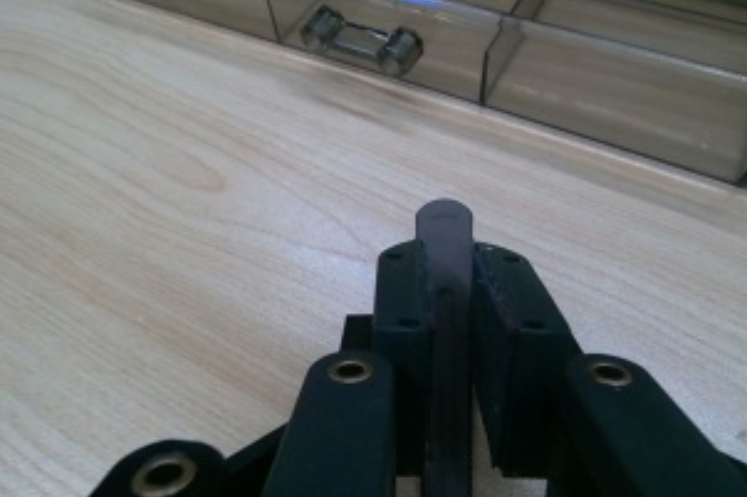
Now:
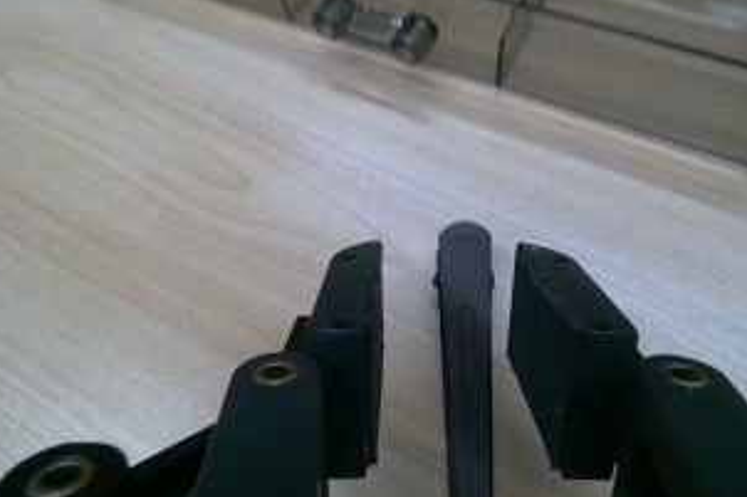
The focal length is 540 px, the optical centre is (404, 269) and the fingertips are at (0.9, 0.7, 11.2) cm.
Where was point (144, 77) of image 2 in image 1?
[127, 86]
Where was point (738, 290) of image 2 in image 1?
[726, 297]
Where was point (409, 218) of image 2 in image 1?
[388, 221]
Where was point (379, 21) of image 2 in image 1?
[366, 35]
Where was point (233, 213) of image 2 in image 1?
[205, 212]
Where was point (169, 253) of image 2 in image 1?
[132, 249]
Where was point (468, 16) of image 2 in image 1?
[454, 32]
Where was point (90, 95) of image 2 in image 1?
[68, 99]
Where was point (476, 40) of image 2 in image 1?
[459, 65]
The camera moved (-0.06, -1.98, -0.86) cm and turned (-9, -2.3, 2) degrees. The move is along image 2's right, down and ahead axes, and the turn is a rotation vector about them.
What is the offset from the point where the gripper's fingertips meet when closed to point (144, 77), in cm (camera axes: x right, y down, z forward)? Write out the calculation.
In image 1: (127, 86)
Lens distortion: small
Without the rotation = (127, 86) rotated by (9, 2.3, -2) degrees = (128, 1)
Parallax in y = 1 - 77 = -76 px
Pixels from centre = 1 - 269 = -268 px
Depth = (focal length * move down - pixels from centre * move ahead) / parallax = (540 * (-1.98) - (-268) * (-0.86)) / (-76) = (-1069.2 - 230.48) / (-76) = -1299.68 / (-76) = 17.1 cm
Right of the camera = (x - centre x) * depth / focal length = (144 - 404) * 17.1 / 540 = -8.2 cm
Down from the camera = (y - centre y) * depth / focal length = (77 - 269) * 17.1 / 540 = -6.1 cm
Offset = (right, down, depth) - fingertips = (-8.2, -6.1, 17.1) - (0.9, 0.7, 11.2) = (-9.1, -6.8, 5.9) cm
Would the fingertips close on that exact spot? no
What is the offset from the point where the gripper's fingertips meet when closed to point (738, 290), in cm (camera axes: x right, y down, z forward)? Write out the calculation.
In image 1: (726, 297)
Lens distortion: small
Without the rotation = (726, 297) rotated by (9, 2.3, -2) degrees = (757, 200)
Parallax in y = 200 - 290 = -90 px
Pixels from centre = 200 - 269 = -69 px
Depth = (focal length * move down - pixels from centre * move ahead) / parallax = (540 * (-1.98) - (-69) * (-0.86)) / (-90) = (-1069.2 - 59.34) / (-90) = -1128.54 / (-90) = 12.5 cm
Right of the camera = (x - centre x) * depth / focal length = (738 - 404) * 12.5 / 540 = 7.7 cm
Down from the camera = (y - centre y) * depth / focal length = (290 - 269) * 12.5 / 540 = 0.5 cm
Offset = (right, down, depth) - fingertips = (7.7, 0.5, 12.5) - (0.9, 0.7, 11.2) = (6.8, -0.2, 1.3) cm
Would the fingertips close on that exact spot? no
